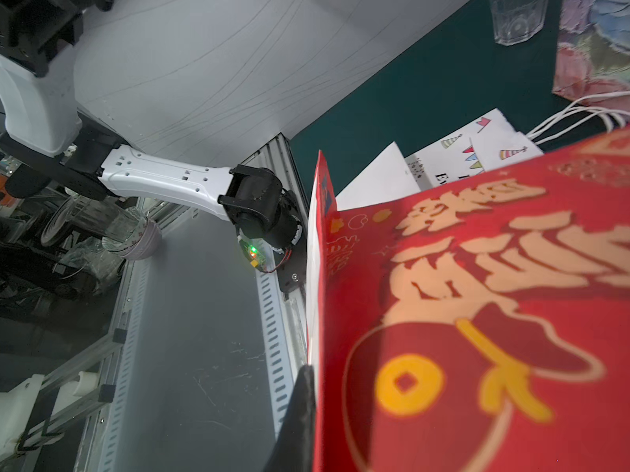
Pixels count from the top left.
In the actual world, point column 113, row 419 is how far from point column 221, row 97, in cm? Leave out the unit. 64.2
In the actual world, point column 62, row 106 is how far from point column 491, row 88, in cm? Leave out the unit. 59.4
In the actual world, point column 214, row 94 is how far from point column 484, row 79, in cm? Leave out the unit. 52.9
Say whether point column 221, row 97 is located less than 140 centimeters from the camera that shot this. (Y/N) Y
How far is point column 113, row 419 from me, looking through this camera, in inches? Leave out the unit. 19.9
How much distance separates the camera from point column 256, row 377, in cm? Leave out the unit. 39.3
